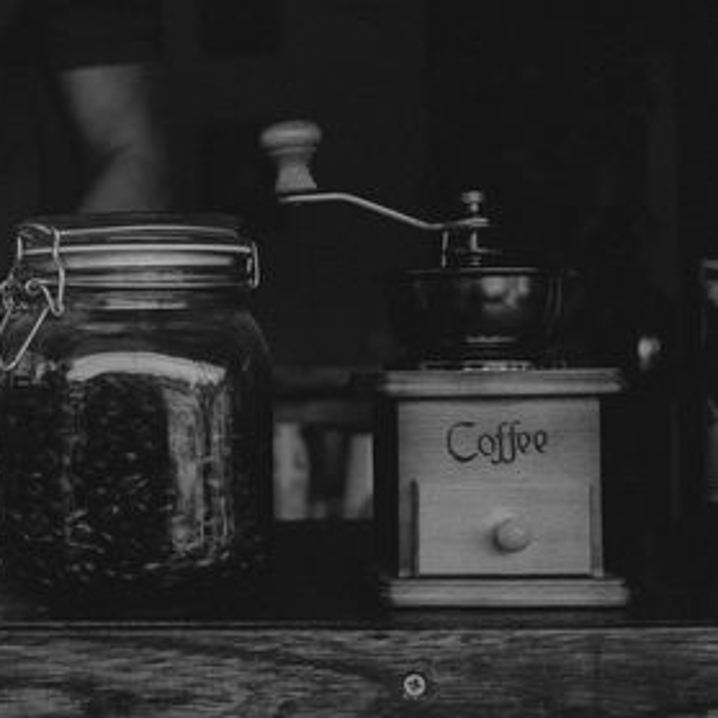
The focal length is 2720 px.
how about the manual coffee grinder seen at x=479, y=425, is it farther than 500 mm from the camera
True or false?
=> true
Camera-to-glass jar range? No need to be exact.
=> 1161 mm.
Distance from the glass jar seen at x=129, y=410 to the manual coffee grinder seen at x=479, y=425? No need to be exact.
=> Around 157 mm.
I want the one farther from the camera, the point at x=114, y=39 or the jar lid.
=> The point at x=114, y=39, by depth.
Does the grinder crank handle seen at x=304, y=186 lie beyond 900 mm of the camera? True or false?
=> true
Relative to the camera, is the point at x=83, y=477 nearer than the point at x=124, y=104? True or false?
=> true
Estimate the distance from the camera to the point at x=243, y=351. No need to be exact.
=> Depth: 1195 mm.
